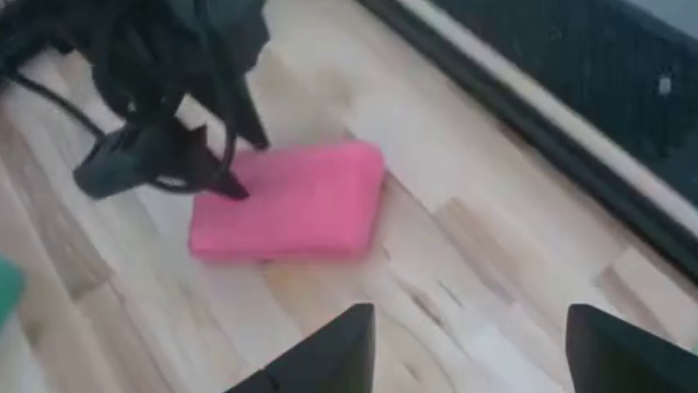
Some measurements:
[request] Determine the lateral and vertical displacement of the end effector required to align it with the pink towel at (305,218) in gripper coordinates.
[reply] left by 3.8 in, then down by 2.9 in
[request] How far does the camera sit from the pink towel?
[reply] ~15.5 in
